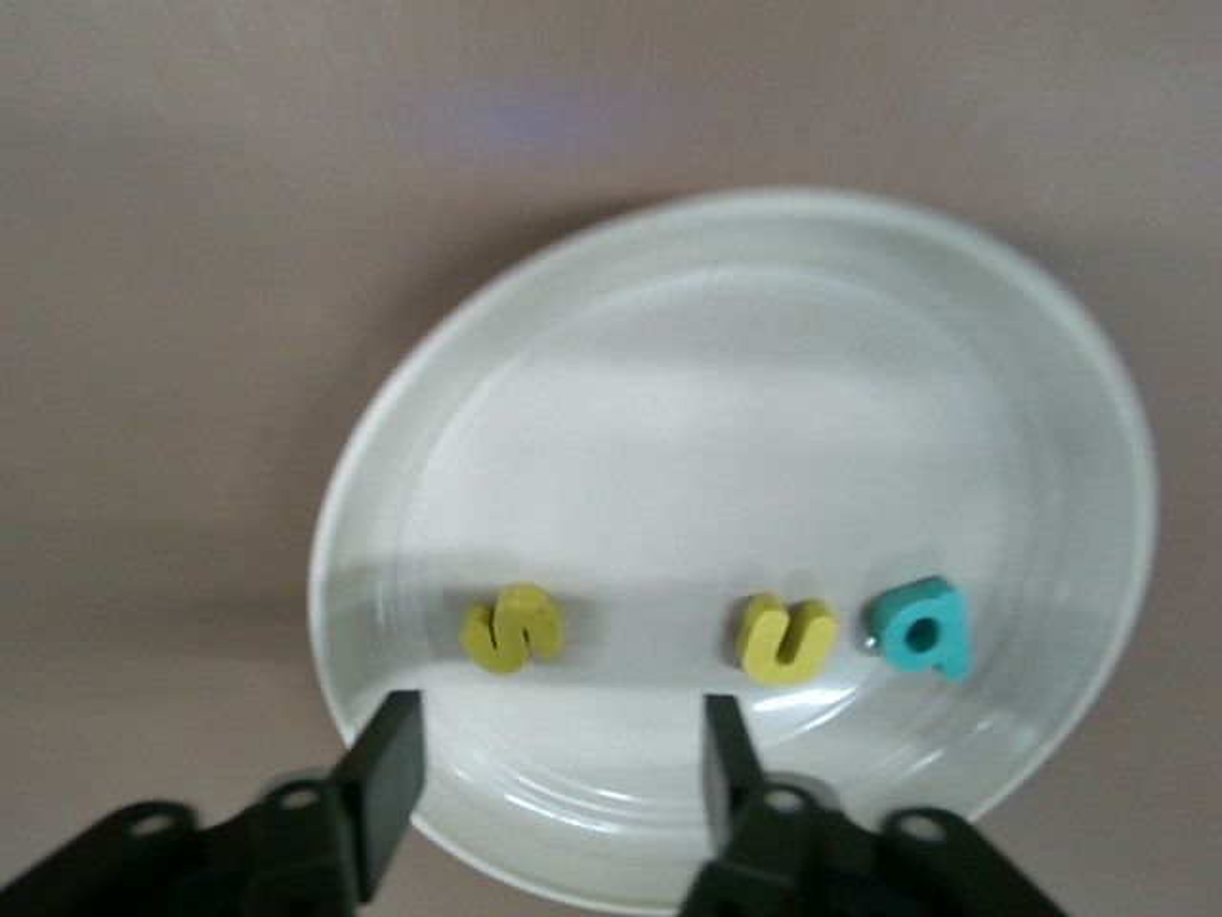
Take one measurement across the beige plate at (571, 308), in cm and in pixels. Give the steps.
Actual span ~ 19.2 cm
Edge pixels: (317, 669), (1141, 413)
Span in pixels = sqrt((1141 - 317)**2 + (669 - 413)**2) = 863 px
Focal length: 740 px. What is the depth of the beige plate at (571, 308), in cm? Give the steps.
Distance = focal length * actual span / span in pixels = 740 * 19.2 / 863 = 16.5 cm
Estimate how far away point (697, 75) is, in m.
0.150
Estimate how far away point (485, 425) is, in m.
0.169
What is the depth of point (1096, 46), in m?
0.154
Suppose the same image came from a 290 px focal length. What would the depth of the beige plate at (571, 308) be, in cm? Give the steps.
Distance = focal length * actual span / span in pixels = 290 * 19.2 / 863 = 6.5 cm
